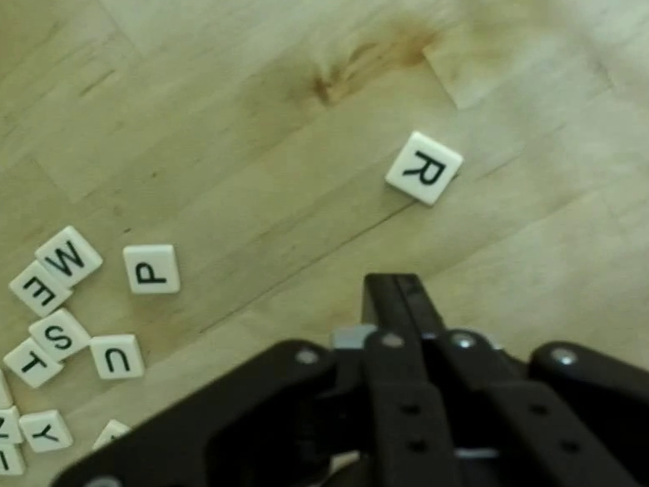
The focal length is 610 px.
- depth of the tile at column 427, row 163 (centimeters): 20.0
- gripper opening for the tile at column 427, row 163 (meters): 0.019
